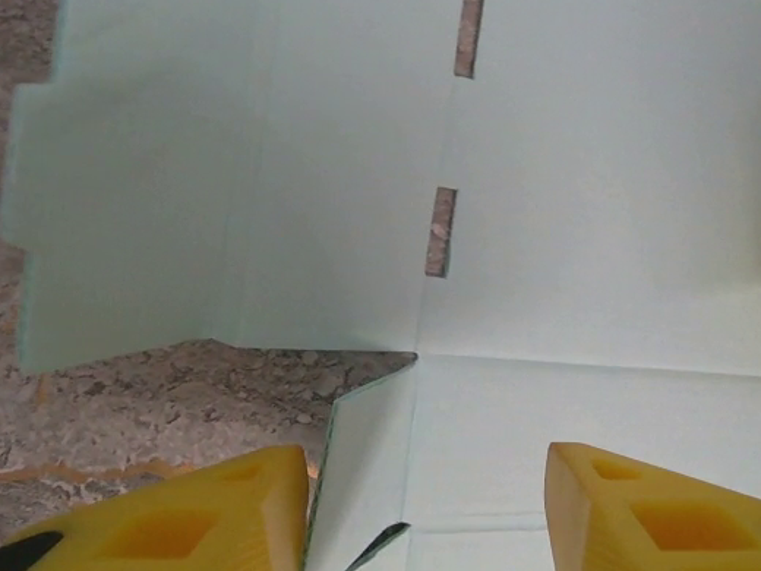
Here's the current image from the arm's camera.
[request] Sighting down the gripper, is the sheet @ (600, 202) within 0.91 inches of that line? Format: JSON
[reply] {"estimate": false}
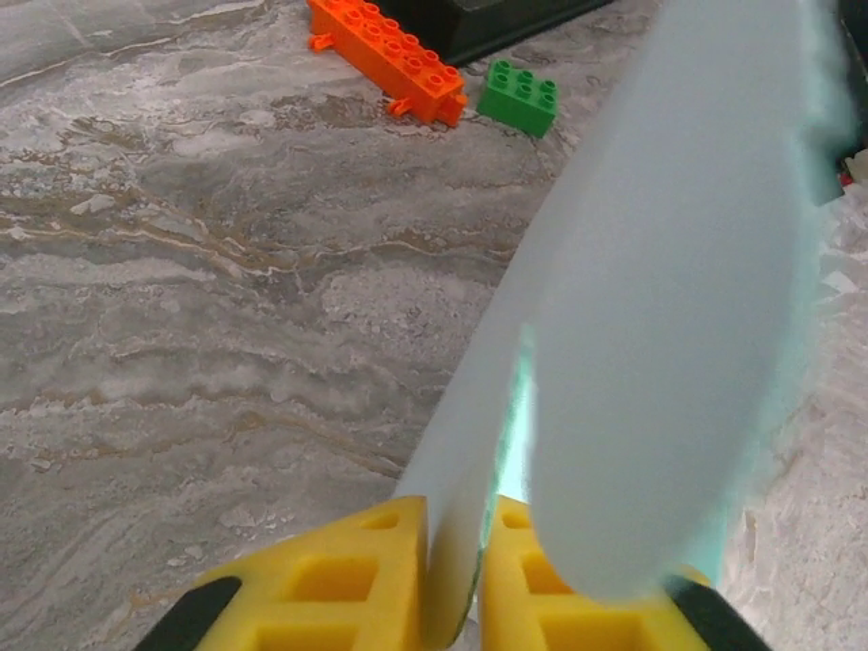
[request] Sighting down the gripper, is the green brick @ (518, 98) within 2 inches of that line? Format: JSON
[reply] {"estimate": false}
